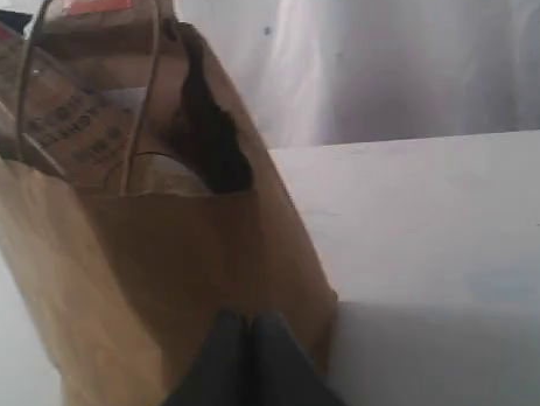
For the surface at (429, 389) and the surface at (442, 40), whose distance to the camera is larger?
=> The surface at (442, 40).
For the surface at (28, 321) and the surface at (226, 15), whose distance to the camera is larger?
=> The surface at (226, 15).
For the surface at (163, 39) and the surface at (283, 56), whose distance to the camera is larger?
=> The surface at (283, 56).
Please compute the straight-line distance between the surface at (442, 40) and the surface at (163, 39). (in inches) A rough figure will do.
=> 19 inches.
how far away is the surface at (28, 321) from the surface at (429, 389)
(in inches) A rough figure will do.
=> 15 inches.
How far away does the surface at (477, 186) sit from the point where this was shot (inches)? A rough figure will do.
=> 24 inches.
